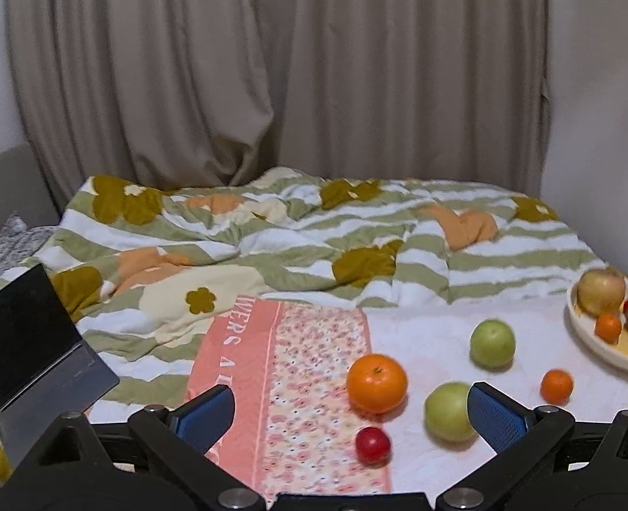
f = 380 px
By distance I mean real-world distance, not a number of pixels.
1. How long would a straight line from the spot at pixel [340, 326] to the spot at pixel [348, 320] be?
approx. 1.7 cm
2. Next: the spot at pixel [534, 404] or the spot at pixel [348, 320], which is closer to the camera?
the spot at pixel [534, 404]
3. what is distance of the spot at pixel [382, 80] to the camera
approx. 137.8 cm
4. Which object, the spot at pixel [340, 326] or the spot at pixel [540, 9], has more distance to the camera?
the spot at pixel [540, 9]
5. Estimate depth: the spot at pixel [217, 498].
approx. 5.9 cm
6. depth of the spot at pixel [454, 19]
approx. 119.6 cm
